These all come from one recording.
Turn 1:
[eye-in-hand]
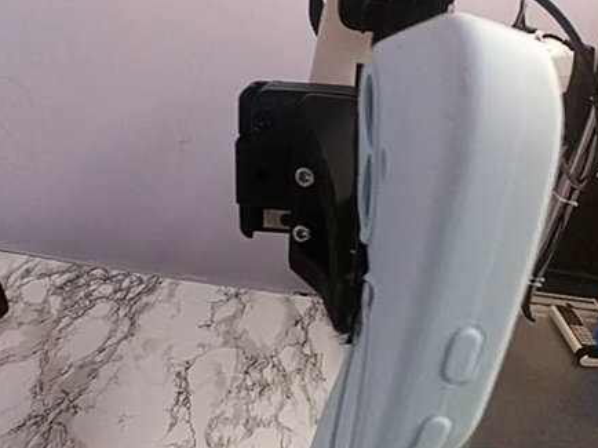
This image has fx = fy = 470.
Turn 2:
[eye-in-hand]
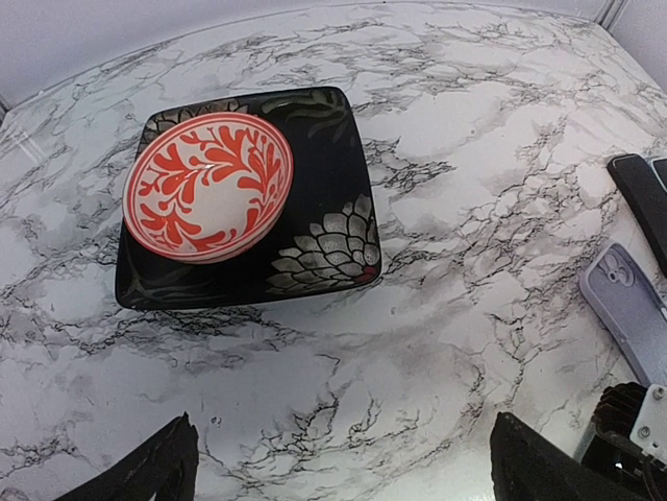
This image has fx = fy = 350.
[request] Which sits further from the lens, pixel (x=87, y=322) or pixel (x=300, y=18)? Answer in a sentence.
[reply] Pixel (x=300, y=18) is the more distant one.
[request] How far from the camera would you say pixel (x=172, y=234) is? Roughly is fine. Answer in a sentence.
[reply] The camera is 22 centimetres from pixel (x=172, y=234).
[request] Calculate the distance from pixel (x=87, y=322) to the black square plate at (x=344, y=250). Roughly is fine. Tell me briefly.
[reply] Estimated: 21 centimetres.
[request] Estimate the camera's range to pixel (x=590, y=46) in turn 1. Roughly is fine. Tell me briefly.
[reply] About 55 centimetres.
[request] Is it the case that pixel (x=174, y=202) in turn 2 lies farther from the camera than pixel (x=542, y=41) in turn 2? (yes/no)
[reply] no
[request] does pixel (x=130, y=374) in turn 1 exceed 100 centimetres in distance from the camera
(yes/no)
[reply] no
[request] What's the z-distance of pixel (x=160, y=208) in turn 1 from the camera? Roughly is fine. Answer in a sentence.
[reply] Its depth is about 67 centimetres.
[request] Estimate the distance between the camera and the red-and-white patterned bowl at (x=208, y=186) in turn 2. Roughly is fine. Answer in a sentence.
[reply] It's about 25 centimetres away.
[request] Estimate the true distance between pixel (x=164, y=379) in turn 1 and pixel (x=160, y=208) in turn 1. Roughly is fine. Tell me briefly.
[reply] About 29 centimetres.
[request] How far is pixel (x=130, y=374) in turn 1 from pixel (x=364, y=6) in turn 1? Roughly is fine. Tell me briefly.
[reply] Roughly 44 centimetres in a straight line.
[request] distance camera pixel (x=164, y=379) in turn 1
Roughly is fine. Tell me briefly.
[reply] About 46 centimetres from the camera.
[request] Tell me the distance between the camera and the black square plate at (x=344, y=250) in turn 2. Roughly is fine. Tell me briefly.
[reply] About 24 centimetres from the camera.
